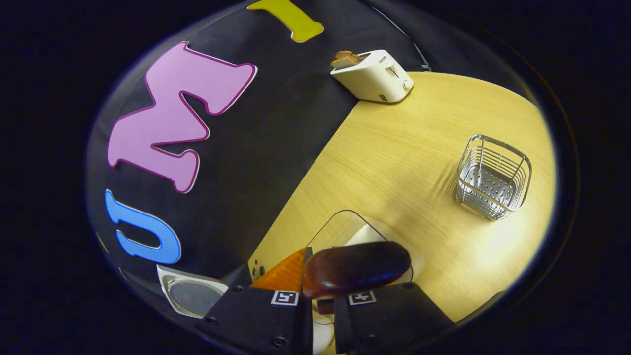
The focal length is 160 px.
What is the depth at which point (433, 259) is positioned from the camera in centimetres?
17.9

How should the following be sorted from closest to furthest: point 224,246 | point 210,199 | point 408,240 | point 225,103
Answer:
point 408,240 < point 225,103 < point 210,199 < point 224,246

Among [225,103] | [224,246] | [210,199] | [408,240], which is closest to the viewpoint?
[408,240]

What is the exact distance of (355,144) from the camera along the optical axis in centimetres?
42.8

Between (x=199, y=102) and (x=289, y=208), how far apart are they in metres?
0.456

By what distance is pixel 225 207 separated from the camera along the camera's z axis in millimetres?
395

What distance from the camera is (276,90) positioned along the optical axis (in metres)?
0.323

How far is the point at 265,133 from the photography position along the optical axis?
37.0cm

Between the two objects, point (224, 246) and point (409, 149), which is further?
point (224, 246)

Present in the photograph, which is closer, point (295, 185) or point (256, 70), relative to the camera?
point (256, 70)

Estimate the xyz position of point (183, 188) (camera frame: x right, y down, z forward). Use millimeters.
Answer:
(-313, 17, 277)

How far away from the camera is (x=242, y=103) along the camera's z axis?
28.8 centimetres

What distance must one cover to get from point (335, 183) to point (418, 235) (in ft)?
0.860

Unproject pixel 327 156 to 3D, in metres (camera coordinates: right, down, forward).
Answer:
(0.035, -0.091, 0.500)

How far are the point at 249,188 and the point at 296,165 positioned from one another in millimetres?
163

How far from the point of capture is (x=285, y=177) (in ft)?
1.601

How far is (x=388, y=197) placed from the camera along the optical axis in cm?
30.0

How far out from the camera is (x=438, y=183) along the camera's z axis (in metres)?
0.228

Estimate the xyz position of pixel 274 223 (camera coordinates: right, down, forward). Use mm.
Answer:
(-155, 176, 568)

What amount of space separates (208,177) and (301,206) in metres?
0.295

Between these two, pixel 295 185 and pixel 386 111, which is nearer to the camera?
pixel 386 111

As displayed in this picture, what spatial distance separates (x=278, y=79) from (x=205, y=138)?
0.233 m

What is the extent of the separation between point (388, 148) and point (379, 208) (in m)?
0.160
